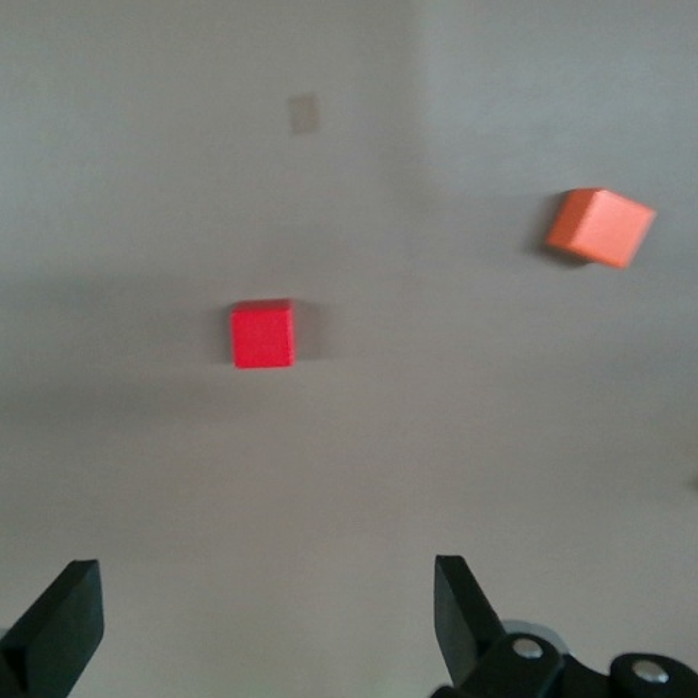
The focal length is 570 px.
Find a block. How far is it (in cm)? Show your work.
Pixel: (601, 226)
Edge pixels: (559, 209), (640, 243)
Apparent size = sqrt((640 - 559)**2 + (243 - 209)**2) = 88 px
True size ~ 6.7 cm
Depth = focal length * true size / apparent size = 570 * 6.7 / 88 = 43.4 cm
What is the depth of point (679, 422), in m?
0.532
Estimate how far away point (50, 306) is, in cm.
49.3
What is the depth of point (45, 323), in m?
0.497
